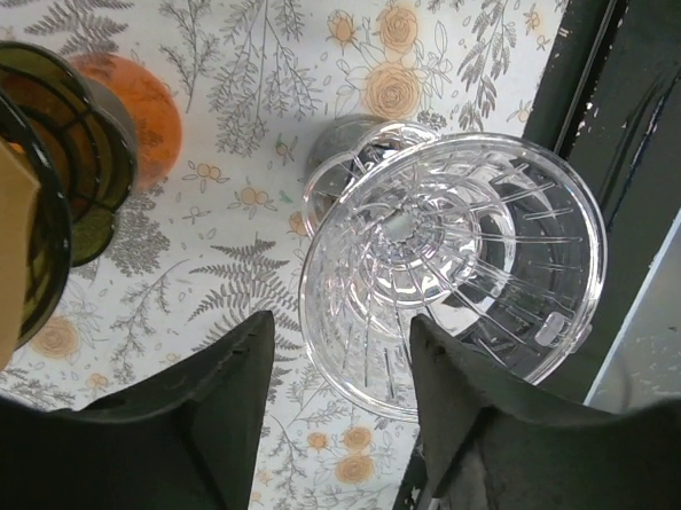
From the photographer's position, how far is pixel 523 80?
328mm

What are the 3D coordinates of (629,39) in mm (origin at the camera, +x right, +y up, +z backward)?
(213, 158, -326)

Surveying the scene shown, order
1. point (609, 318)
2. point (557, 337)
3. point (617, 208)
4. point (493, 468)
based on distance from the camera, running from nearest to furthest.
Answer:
point (493, 468), point (557, 337), point (617, 208), point (609, 318)

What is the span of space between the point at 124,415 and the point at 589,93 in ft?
1.254

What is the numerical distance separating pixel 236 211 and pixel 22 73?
173mm

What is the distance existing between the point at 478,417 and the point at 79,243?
0.629 ft

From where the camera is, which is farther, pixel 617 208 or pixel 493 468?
pixel 617 208

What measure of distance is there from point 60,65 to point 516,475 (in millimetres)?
204

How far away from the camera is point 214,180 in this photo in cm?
32.8

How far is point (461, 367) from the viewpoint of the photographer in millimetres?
94

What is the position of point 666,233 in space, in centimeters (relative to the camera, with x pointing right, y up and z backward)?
(28.8, 1.9, -38.7)

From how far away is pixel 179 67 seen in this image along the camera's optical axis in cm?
29.9

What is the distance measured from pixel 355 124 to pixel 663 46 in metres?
0.236

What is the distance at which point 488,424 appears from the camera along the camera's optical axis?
0.066 m

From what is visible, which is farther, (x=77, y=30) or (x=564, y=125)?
(x=564, y=125)

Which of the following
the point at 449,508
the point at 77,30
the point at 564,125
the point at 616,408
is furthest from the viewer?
the point at 616,408

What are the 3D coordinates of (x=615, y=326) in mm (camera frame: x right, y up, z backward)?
(262, -68, -418)

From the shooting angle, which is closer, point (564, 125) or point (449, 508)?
point (449, 508)

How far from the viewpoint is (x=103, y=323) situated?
359 mm

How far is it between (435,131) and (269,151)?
122 millimetres

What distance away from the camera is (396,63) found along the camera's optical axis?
12.37 inches

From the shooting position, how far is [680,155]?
0.361m

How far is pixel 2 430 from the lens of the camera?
3.5 cm
